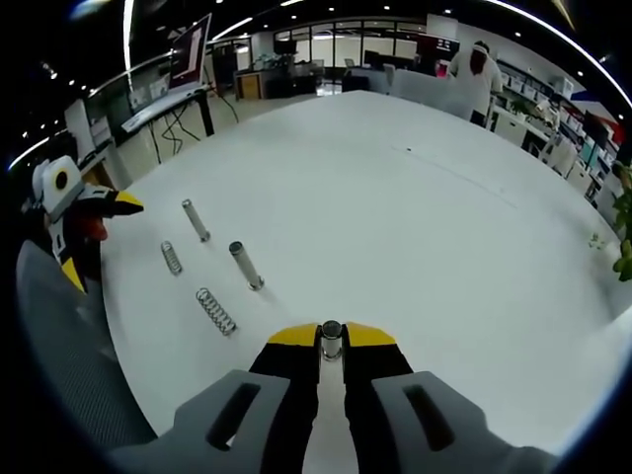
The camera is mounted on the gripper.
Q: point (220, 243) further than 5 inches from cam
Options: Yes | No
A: Yes
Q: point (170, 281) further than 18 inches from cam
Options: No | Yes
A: No
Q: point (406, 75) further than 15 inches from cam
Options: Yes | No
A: Yes
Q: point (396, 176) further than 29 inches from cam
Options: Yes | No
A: No
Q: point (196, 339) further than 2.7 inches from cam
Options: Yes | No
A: Yes
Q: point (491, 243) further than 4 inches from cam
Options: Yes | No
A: Yes
